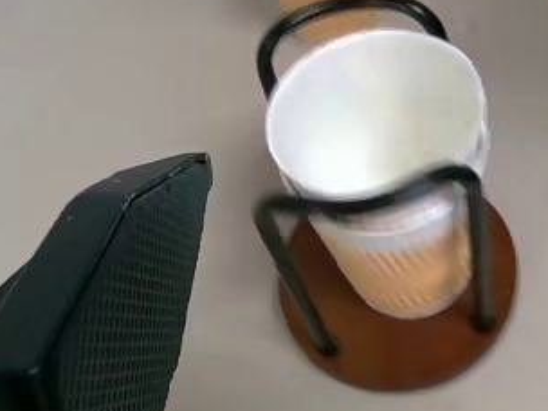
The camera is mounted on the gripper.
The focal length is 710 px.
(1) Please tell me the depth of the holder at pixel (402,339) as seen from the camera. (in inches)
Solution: 11.3 inches or so.
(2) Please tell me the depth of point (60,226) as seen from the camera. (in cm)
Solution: 7.9 centimeters or so.
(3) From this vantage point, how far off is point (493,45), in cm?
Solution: I'd say 36.5 centimeters.
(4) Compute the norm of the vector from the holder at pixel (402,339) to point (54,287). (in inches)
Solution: My estimate is 9.2 inches.
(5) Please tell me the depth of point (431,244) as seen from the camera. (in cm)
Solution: Depth: 24.0 centimeters.
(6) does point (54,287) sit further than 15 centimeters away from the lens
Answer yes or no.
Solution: No
